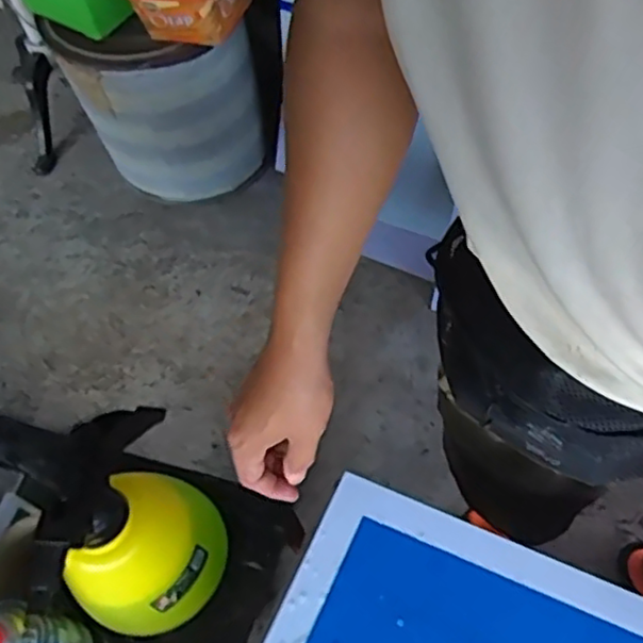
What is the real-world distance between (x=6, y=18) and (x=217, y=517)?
1.99 m

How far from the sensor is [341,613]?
0.56m

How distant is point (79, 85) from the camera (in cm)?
143.8

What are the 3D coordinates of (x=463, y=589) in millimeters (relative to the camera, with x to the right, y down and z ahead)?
(117, 216, 561)

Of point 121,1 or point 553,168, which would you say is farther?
point 121,1

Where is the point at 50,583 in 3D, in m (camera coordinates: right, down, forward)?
(-0.187, 0.184, 0.533)

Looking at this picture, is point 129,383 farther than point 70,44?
Yes

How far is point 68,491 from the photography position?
54.8 centimetres

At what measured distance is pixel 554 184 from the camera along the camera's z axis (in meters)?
0.32

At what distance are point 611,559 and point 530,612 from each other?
32.12 inches

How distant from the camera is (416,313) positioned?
1507 mm

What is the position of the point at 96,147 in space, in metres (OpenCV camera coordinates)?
(-0.578, -0.460, 1.878)

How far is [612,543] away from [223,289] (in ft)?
3.21

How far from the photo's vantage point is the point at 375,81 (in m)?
0.43

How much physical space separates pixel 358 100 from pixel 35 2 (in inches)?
47.61

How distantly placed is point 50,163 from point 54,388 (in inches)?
25.22

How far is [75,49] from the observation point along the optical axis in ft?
4.54

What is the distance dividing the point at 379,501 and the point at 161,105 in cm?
110.1

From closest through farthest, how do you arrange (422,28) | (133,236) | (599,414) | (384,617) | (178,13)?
(422,28), (599,414), (384,617), (178,13), (133,236)

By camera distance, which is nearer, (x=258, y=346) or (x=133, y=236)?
(x=258, y=346)

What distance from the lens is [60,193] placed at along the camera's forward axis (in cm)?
183.4

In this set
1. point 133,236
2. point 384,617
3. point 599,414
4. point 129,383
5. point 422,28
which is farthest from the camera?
point 133,236

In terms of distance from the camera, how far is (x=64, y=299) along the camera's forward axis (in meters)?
1.66
